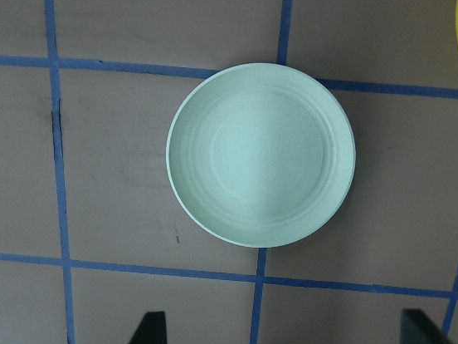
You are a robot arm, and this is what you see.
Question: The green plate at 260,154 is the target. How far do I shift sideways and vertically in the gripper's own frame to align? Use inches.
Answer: It's 0.1 in to the left and 2.3 in up in the gripper's frame.

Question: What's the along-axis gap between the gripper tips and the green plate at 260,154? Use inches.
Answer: 10.8 in from the fingertips.

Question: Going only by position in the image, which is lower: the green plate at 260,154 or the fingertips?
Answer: In the image, the fingertips appear lower than the green plate at 260,154.

